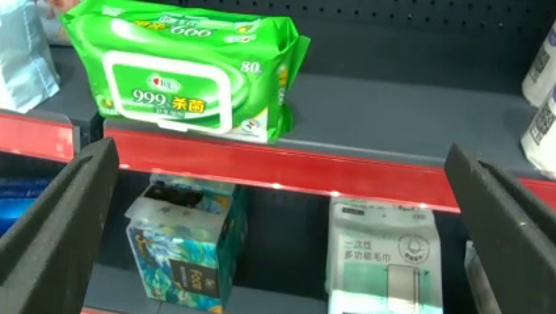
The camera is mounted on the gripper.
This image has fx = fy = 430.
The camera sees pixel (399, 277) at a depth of 696 mm.
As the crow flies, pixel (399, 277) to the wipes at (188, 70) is 507 mm.
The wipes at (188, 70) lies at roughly 355 mm from the camera.
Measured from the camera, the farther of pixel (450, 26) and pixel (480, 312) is pixel (480, 312).
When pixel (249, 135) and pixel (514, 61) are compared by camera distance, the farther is pixel (514, 61).
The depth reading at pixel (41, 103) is 428 mm.
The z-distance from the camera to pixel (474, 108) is 476 mm.
